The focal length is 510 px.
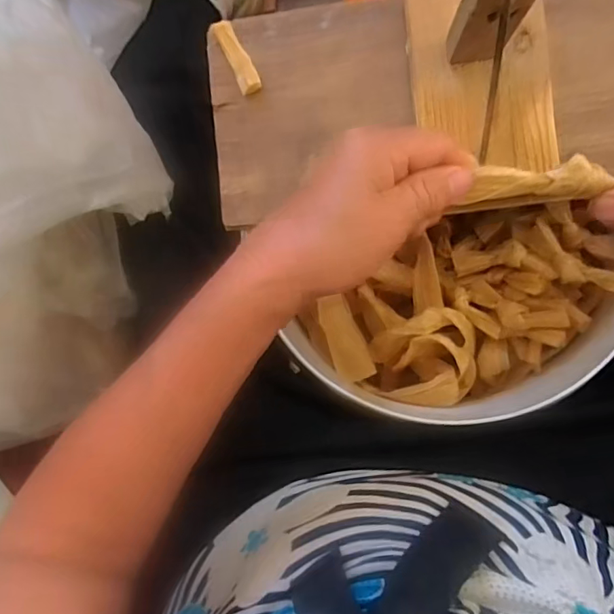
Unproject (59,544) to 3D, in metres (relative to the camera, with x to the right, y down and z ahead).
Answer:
(-0.117, 0.112, 0.241)

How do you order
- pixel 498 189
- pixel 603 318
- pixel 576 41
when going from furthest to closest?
1. pixel 603 318
2. pixel 576 41
3. pixel 498 189

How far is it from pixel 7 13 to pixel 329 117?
0.688ft

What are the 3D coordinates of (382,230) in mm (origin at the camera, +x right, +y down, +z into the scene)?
(35, -35, 237)

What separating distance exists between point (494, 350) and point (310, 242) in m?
0.251

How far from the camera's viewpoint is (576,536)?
28.4 centimetres

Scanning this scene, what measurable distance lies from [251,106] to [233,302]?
7.85 inches

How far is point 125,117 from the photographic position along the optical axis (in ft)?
1.110

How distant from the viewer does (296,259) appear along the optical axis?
0.233 meters

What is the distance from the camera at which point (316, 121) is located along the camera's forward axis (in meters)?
0.373

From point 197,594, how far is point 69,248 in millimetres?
273

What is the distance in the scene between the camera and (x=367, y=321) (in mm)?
467

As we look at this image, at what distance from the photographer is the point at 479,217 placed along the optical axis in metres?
0.438

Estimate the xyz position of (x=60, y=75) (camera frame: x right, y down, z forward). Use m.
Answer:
(-0.144, -0.135, 0.299)

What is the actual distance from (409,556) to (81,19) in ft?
1.756

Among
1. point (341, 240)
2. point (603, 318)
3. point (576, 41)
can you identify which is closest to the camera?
point (341, 240)

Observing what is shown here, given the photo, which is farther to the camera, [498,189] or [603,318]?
[603,318]

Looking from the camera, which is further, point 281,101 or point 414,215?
point 281,101

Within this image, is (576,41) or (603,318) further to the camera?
(603,318)

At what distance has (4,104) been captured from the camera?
0.258 metres

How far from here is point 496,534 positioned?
0.272m

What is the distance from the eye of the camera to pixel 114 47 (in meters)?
0.501

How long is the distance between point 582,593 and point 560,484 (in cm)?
23.6
